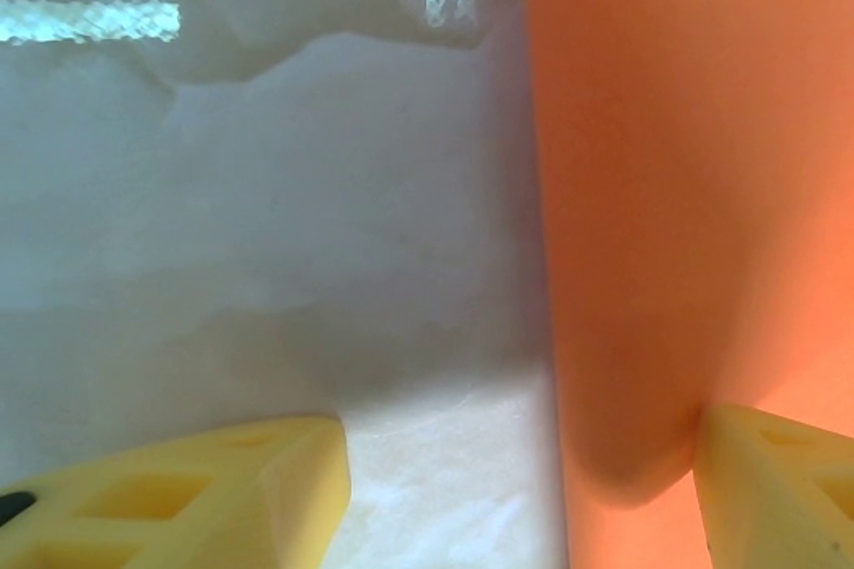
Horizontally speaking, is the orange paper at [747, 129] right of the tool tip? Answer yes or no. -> Yes
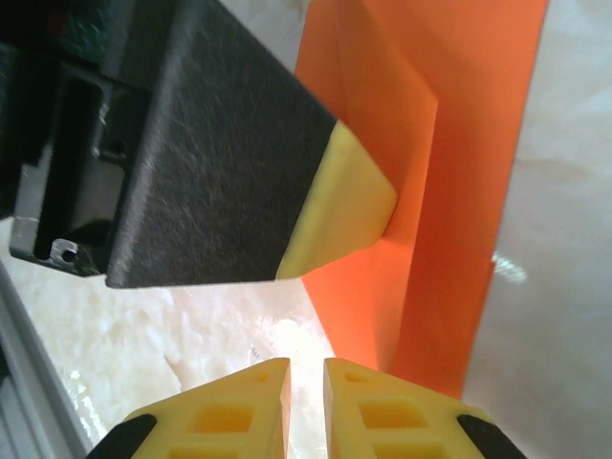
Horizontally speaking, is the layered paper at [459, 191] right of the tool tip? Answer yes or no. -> Yes
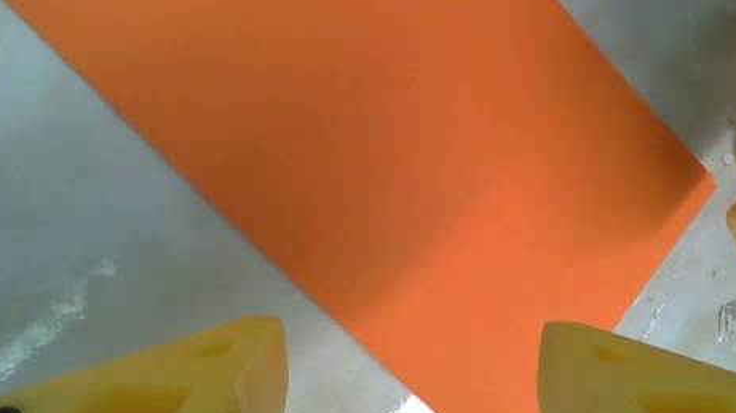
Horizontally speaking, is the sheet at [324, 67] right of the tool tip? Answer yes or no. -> No
